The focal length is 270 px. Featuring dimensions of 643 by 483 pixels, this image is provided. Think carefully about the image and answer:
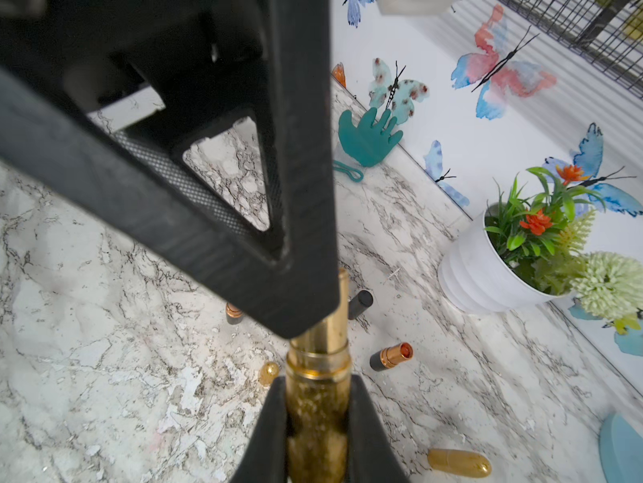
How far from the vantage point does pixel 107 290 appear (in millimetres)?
274

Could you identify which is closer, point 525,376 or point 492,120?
point 525,376

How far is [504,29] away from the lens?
43.0 cm

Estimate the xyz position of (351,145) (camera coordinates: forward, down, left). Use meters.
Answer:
(0.518, -0.171, -0.056)

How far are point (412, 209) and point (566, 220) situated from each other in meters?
0.229

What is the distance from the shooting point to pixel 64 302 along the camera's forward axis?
10.08 inches

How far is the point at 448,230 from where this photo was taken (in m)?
0.499

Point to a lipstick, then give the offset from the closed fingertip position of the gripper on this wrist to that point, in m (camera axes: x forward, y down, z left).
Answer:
(317,414), offset (-0.022, -0.007, -0.002)

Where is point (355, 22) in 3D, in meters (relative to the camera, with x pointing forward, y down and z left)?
(0.593, -0.448, -0.072)

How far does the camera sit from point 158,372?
25.4 centimetres

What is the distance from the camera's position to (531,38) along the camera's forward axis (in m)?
0.414

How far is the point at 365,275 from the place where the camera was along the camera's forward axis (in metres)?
0.390

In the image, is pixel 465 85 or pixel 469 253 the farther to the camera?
pixel 465 85

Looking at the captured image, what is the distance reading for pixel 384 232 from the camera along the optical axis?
445mm

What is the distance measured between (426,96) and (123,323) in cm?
60.6

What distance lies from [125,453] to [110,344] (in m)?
0.089

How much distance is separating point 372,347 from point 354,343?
25 millimetres

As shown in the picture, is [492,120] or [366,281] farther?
[492,120]
